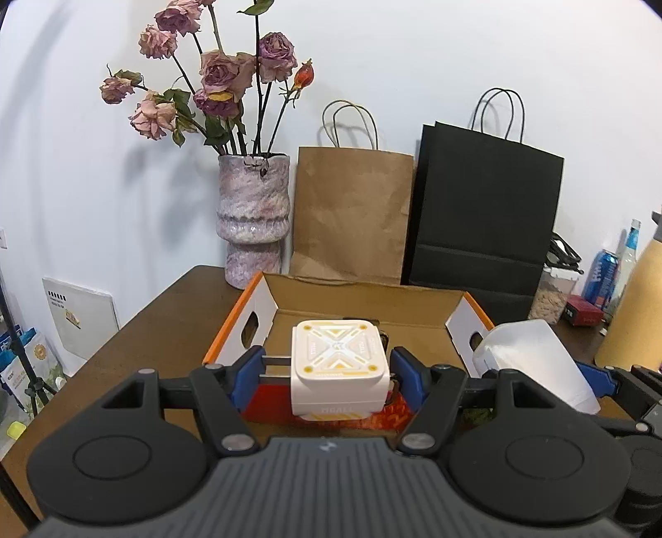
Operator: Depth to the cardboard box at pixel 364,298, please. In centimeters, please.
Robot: 47.1
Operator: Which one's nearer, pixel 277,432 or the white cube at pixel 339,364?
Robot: white cube at pixel 339,364
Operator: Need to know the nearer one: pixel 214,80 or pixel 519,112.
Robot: pixel 214,80
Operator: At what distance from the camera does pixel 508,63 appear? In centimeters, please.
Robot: 42.3
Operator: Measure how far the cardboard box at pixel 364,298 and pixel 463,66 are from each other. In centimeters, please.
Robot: 47.4
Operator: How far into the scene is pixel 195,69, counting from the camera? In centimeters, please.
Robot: 49.1
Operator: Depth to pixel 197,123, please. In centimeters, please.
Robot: 41.5
